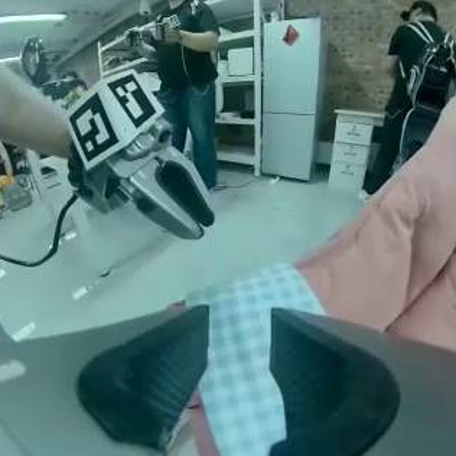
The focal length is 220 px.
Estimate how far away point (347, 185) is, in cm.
199.0
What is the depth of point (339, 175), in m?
1.984
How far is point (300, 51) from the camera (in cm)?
164.5
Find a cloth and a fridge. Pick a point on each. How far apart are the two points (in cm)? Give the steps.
Cloth: at (243, 329), depth ≈ 22.4 cm
Fridge: at (293, 45), depth ≈ 164.9 cm
Difference in the image plane ≈ 157.3 cm
Depth difference = 164.9 − 22.4 = 142.5 cm
Straight-line distance = √(difference in the image plane² + depth difference²) = √(157.3² + 142.5²) = 212.2 cm
